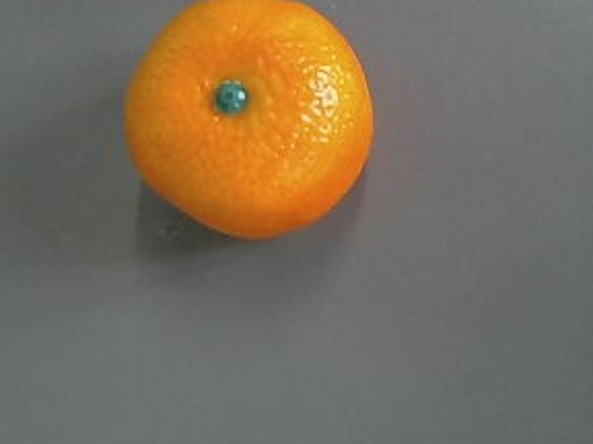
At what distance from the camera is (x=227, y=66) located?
259 millimetres

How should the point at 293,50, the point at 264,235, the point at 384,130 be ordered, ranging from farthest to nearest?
the point at 384,130 > the point at 264,235 > the point at 293,50

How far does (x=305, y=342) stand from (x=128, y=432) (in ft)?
0.201

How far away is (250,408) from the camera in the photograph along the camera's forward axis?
302mm

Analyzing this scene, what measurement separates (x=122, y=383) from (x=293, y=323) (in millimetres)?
57

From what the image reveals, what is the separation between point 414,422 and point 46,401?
0.116 meters

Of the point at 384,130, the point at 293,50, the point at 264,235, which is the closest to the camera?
the point at 293,50

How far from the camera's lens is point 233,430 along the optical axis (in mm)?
303

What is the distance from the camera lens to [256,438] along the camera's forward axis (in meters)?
0.301

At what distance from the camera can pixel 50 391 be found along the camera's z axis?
315 millimetres

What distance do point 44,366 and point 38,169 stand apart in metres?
0.064

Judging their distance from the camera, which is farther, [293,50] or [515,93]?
[515,93]

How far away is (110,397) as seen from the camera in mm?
311

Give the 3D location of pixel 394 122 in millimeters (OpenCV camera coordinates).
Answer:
(31, -32, 303)

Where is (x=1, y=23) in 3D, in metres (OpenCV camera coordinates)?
(-0.101, -0.068, 0.333)

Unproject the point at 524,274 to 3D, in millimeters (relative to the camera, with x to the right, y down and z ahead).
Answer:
(70, 16, 291)

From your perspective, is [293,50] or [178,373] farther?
[178,373]

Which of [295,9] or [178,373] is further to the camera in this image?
[178,373]

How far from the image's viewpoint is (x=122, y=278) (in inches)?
12.39

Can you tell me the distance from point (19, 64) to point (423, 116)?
13.8 centimetres

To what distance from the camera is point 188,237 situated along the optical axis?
31.2cm

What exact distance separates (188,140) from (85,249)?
7.6cm

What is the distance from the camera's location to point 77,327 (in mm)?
316
